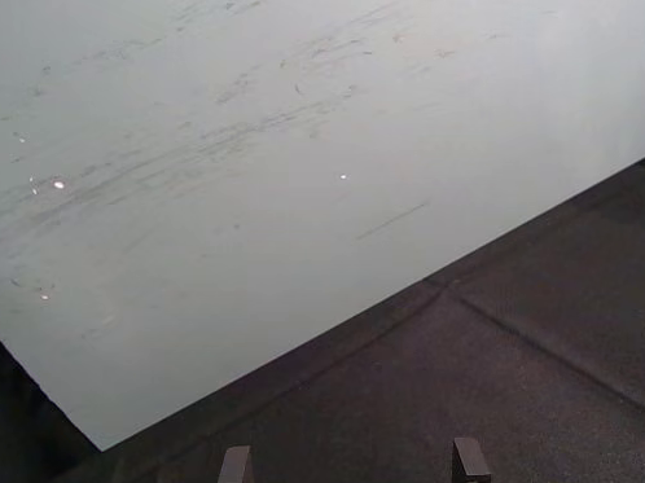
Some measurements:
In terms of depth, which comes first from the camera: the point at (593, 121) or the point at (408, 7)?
The point at (408, 7)

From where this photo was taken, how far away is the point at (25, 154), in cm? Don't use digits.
Sixty-one centimetres

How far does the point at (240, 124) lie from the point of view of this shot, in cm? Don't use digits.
Sixty-three centimetres

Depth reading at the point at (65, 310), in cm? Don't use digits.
Sixty-four centimetres

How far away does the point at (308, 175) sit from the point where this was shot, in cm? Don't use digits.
Sixty-six centimetres

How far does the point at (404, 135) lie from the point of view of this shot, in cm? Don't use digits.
Sixty-seven centimetres

